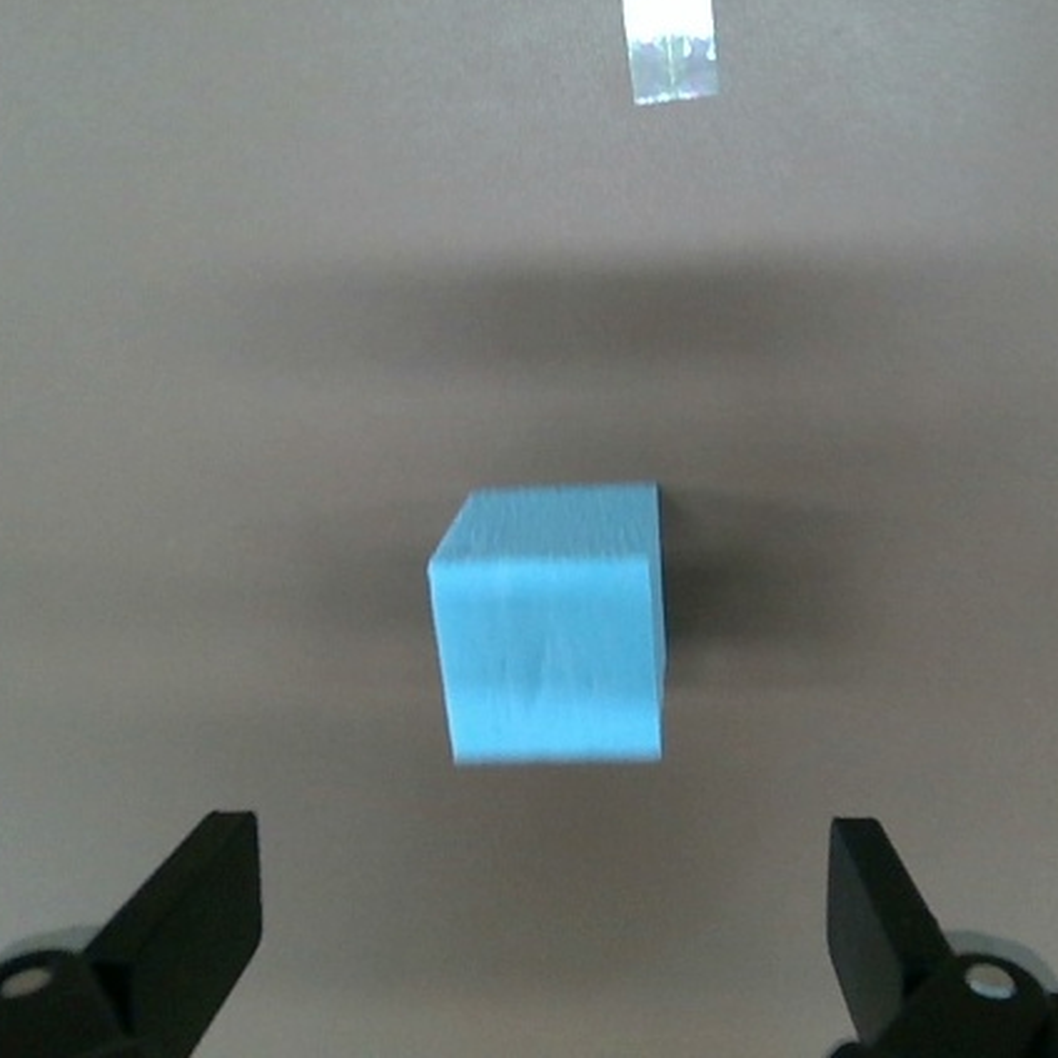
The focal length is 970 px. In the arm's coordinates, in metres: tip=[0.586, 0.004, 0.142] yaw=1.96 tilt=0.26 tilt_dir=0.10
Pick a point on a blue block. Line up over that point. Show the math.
Blue block: at (547, 625)
Going straight down, the gripper lands at: (597, 577)
Error right in the image ≈ -0.014 m
Error up in the image ≈ -0.014 m
Image right, in the arm's axes = (cos(yaw), sin(yaw)) = (cos(1.96), sin(1.96)) = (-0.379, 0.925)
Image up, in the arm's axes = (-sin(yaw), cos(yaw)) = (-0.925, -0.379)
Move = error right × image right + error up × image up = -0.014 × (-0.379, 0.925) + (-0.014) × (-0.925, -0.379) = (0.018, -0.008) m
Goal = tip + move = (0.586, 0.004) + (0.018, -0.008) = (0.604, -0.004) m
Length of the move = √(0.018² + (-0.008)²) = 0.01970 m
Lined up already (within 0.02 m)? 0.01970 < 0.02, so yes
